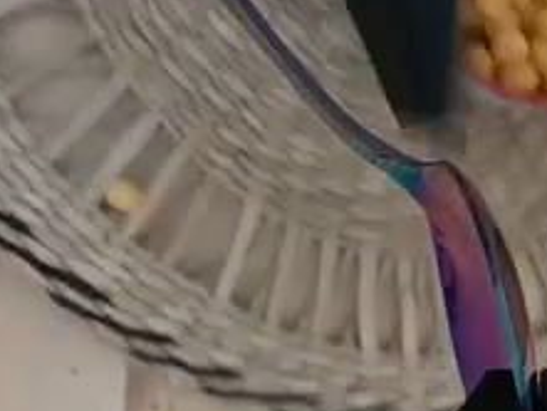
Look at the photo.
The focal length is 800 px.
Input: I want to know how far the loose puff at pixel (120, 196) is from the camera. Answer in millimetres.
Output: 268 mm
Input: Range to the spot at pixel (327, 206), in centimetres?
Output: 27.8 cm
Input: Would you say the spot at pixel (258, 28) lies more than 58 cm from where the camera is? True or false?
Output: False
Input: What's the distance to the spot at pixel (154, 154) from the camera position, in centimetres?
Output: 27.0 cm
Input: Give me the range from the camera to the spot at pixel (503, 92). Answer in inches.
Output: 9.1 in
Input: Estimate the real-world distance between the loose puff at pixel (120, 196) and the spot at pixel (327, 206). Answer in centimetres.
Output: 6.6 cm
